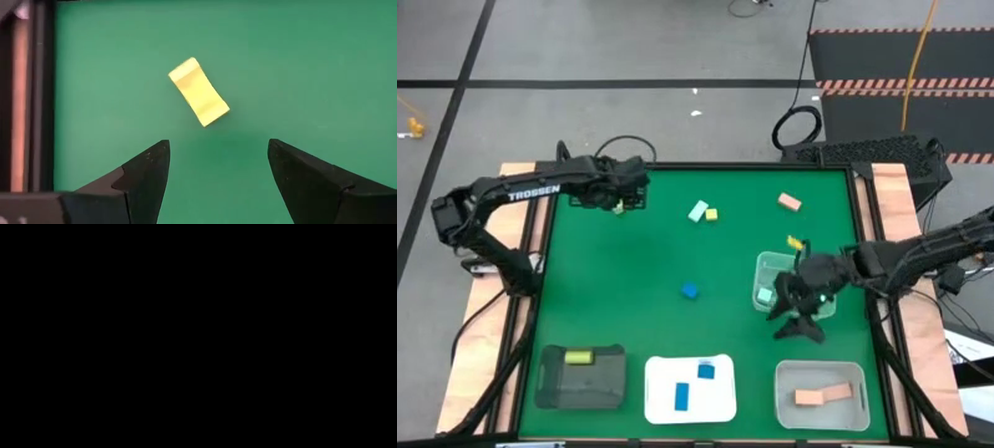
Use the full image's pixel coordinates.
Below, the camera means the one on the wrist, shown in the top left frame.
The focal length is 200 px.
**What's the length of the vector from the yellow block located at column 198, row 92 to the point at column 366, row 96? Report lengths in millimeters. A rough figure will do. Just the number.**
166

**What's the distance from my viewpoint to the yellow block located at column 198, row 92? Report lengths in millimeters. A rough figure will do. Just the number.**
196

**The point at column 323, row 146 is how far from the point at column 376, row 32? Report lengths in millimeters. A rough figure will do. Just the number.**
124

**What depth would a depth sensor at the camera report for the point at column 323, row 146? Report lengths in millimeters. A rough figure will do. Just the number.**
201

**How far off is the point at column 366, row 96 from whoever took this picture? Report lengths in millimeters. A rough figure will do. Just the number.**
197

**How far off is the point at column 376, row 32 from whoever took this picture? Report lengths in millimeters. A rough figure will do. Just the number.**
197

**Distance from camera to the point at column 282, row 98: does it exceed 290 millimetres?**
No.

